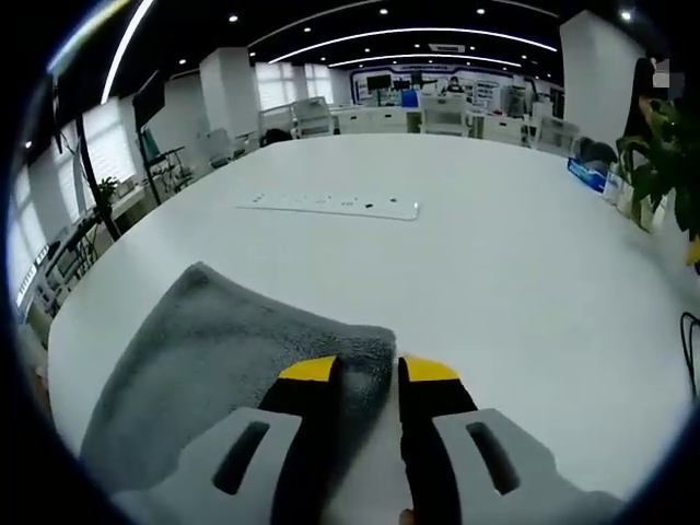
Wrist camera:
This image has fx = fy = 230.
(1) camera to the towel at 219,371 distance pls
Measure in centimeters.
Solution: 13.4 cm.
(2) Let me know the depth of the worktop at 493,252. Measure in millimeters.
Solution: Roughly 197 mm.
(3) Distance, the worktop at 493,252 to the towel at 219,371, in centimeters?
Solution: Looks like 25.7 cm.
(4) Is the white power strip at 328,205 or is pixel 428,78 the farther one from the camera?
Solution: It's pixel 428,78.
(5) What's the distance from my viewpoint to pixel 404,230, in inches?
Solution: The camera is 9.4 in from pixel 404,230.
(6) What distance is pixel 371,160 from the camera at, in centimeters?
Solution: It's 46.4 cm away.
